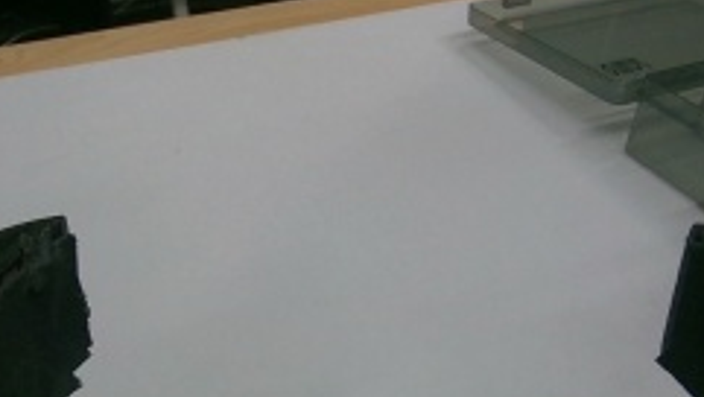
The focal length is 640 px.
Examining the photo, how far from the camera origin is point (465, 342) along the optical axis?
22.5 cm

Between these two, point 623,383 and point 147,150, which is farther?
point 147,150

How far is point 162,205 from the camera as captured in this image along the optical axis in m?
0.28

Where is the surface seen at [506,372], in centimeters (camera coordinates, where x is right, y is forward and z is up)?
(5.2, 21.5, -5.9)

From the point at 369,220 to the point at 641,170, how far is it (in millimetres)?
136

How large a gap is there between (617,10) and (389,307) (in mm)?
311

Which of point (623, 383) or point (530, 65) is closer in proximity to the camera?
point (623, 383)

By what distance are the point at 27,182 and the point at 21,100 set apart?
3.25 inches

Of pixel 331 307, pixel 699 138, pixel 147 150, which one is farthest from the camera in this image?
pixel 147 150

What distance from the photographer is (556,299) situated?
24.3 cm

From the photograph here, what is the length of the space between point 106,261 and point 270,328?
0.08 meters

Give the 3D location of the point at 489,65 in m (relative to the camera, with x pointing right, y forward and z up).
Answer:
(0.083, 0.395, 0.080)

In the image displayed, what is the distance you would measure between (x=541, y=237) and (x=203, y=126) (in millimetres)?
178

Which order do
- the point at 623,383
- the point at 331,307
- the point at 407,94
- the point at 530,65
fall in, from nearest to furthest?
the point at 623,383 → the point at 331,307 → the point at 407,94 → the point at 530,65

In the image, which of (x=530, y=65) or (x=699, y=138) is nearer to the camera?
(x=699, y=138)

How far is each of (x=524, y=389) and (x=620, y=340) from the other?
44 mm

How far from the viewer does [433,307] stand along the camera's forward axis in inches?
9.37

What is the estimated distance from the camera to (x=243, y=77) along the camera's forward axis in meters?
0.38

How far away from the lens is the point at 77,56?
43.3 centimetres

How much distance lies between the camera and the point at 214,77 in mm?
374

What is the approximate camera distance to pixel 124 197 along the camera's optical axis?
0.933 feet

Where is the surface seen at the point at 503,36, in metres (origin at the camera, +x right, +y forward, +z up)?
(0.089, 0.386, 0.096)

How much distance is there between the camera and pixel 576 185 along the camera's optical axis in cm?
30.1
